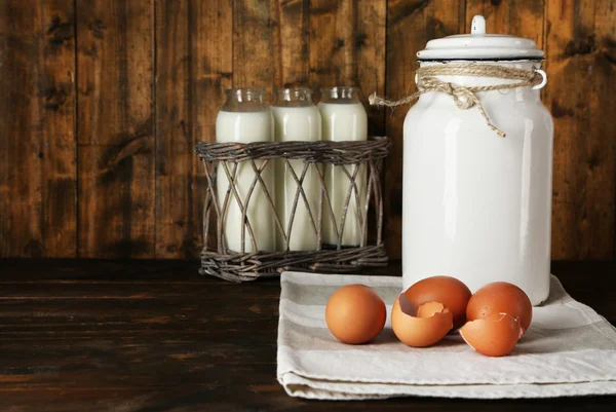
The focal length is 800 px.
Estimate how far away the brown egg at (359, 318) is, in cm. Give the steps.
Opposite edges: (325, 314), (386, 314)
True span ≈ 6.6 cm
Span in pixels = 386 − 325 = 61 px
Depth = focal length × true span ÷ span in pixels = 800 × 6.6 ÷ 61 = 86.6 cm
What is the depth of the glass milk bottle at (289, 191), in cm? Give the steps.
Opposite edges: (295, 88), (301, 250)
True span ≈ 26.0 cm
Span in pixels = √((301 − 295)² + (250 − 88)²) = 162 px
Depth = focal length × true span ÷ span in pixels = 800 × 26.0 ÷ 162 = 128.4 cm
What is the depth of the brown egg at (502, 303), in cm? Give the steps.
Opposite edges: (468, 301), (532, 317)
True span ≈ 7.0 cm
Span in pixels = √((532 − 468)² + (317 − 301)²) = 66 px
Depth = focal length × true span ÷ span in pixels = 800 × 7.0 ÷ 66 = 84.8 cm
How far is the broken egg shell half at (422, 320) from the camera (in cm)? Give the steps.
Opposite edges: (391, 320), (452, 320)
True span ≈ 6.6 cm
Span in pixels = 452 − 391 = 61 px
Depth = focal length × true span ÷ span in pixels = 800 × 6.6 ÷ 61 = 86.6 cm
